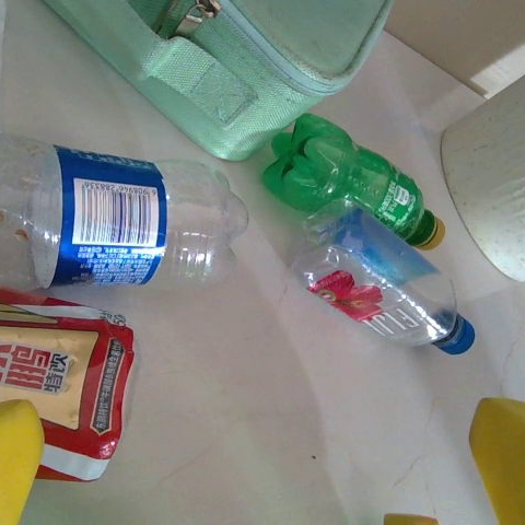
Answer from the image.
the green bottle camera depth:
271 millimetres
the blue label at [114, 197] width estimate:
39 millimetres
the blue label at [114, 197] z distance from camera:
164 millimetres
